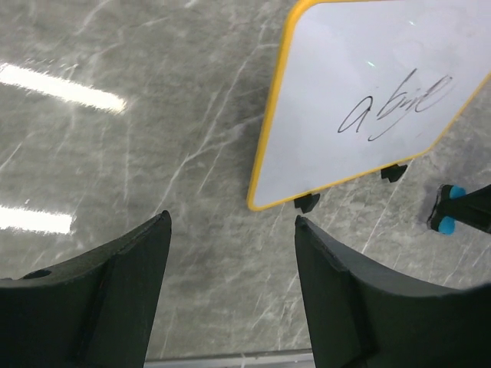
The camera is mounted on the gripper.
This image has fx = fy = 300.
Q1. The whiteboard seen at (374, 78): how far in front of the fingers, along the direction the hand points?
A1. About 0.147 metres.

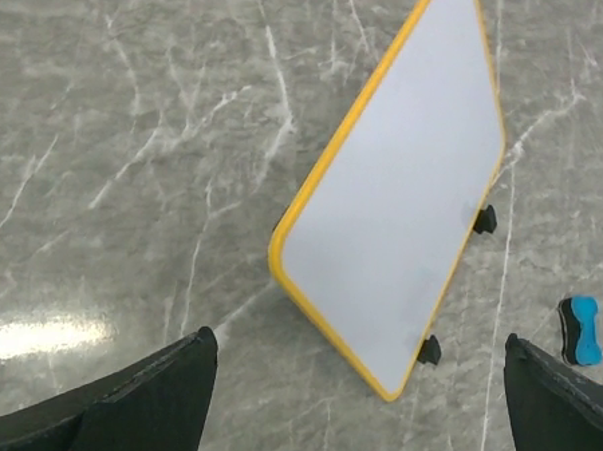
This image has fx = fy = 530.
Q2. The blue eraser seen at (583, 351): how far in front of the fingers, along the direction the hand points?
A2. About 0.212 metres.

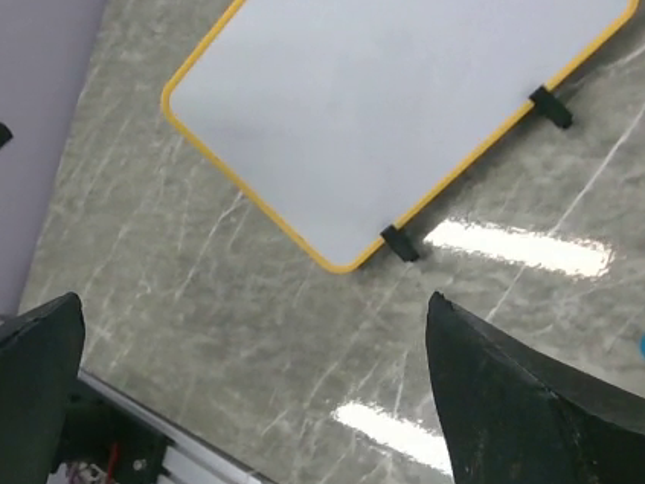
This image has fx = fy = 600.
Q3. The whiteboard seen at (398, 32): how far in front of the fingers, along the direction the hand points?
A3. About 0.306 metres.

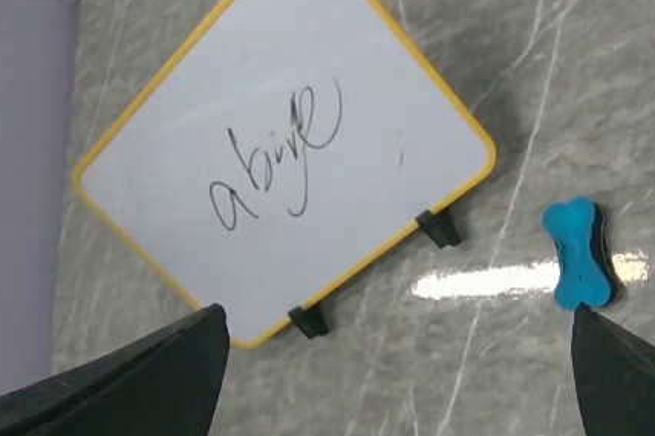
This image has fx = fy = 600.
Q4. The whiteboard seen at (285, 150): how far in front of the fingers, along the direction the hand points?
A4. About 0.264 metres.

